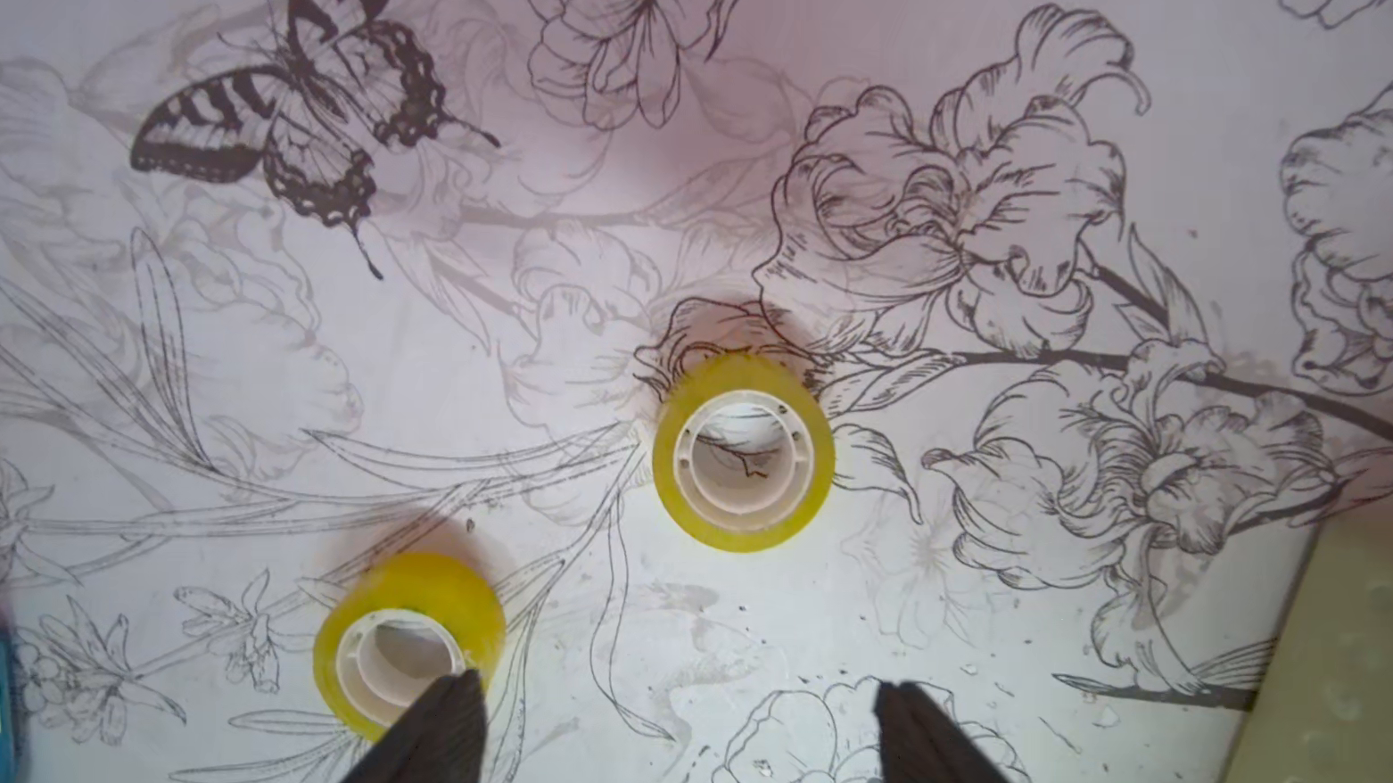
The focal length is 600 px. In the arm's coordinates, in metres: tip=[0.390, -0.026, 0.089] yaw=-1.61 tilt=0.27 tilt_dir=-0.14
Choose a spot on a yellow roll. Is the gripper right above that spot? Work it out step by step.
Yellow roll: at (741, 452)
Going straight down, the gripper lands at: (673, 534)
Error right in the image ≈ 0.019 m
Error up in the image ≈ 0.015 m
Image right, in the arm's axes = (cos(yaw), sin(yaw)) = (cos(-1.61), sin(-1.61)) = (-0.039, -0.999)
Image up, in the arm's axes = (-sin(yaw), cos(yaw)) = (0.999, -0.039)
Move = error right × image right + error up × image up = 0.019 × (-0.039, -0.999) + 0.015 × (0.999, -0.039) = (0.014, -0.020) m
Target = tip + move = (0.390, -0.026) + (0.014, -0.020) = (0.404, -0.046) m
Distance to move = √(0.014² + (-0.020)²) = 0.024 m
Lined up (within 0.02 m)? 0.024 ≥ 0.02, so no
